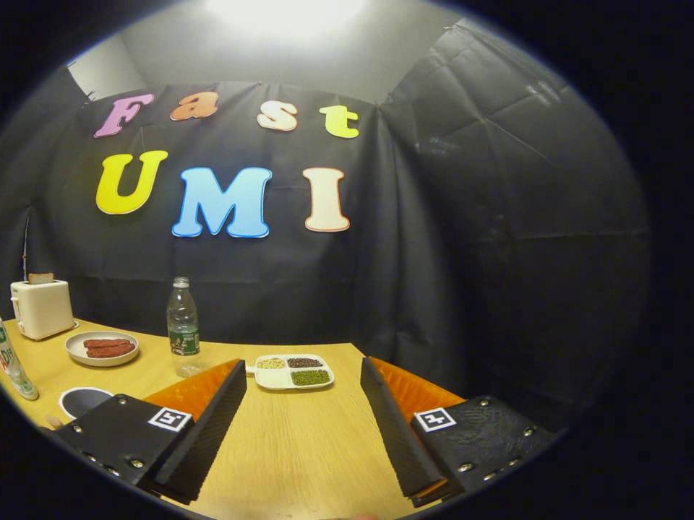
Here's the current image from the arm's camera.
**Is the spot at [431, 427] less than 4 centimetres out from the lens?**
No.

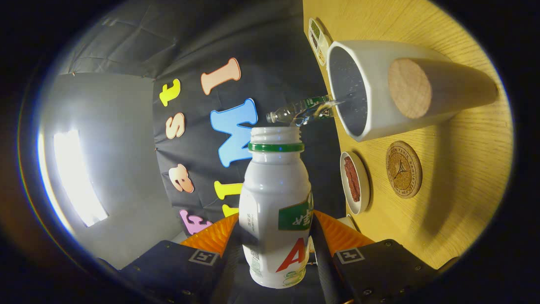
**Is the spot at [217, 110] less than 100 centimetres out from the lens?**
Yes.

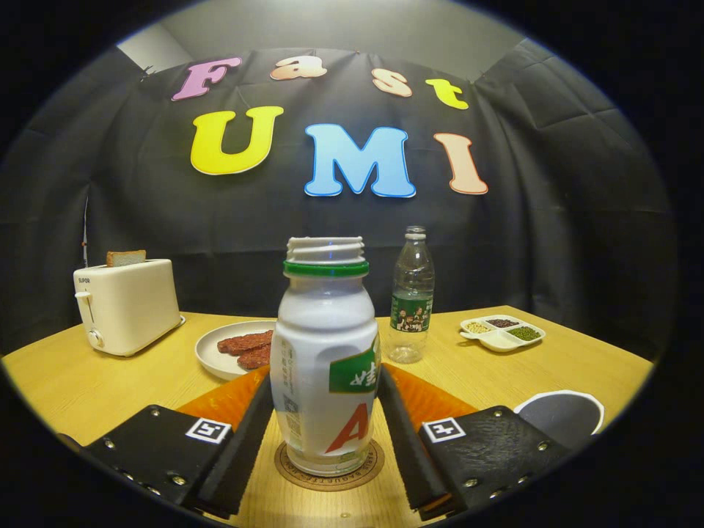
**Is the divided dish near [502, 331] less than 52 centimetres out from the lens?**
Yes.

